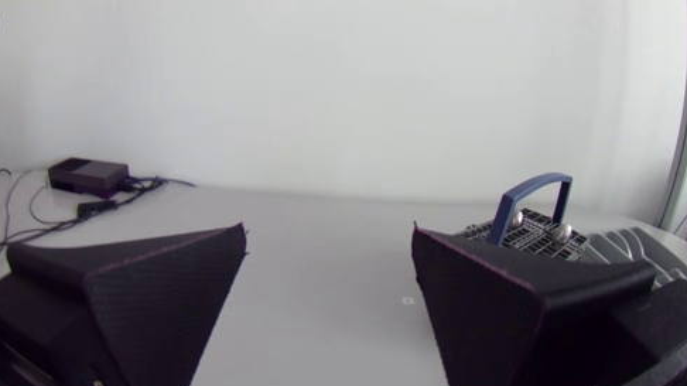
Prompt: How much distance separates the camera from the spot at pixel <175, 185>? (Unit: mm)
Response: 773 mm

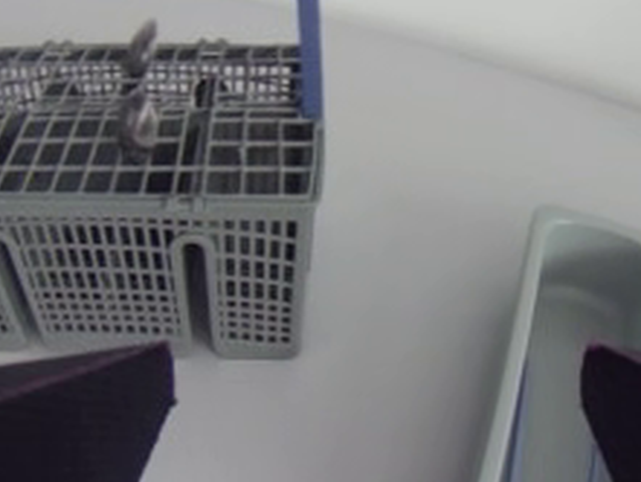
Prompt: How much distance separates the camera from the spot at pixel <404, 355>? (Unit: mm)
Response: 378 mm

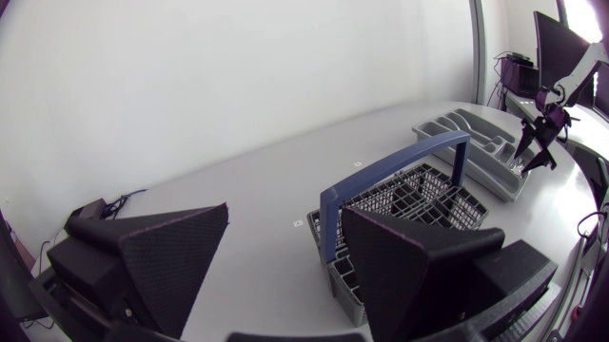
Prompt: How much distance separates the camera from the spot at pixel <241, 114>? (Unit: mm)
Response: 684 mm

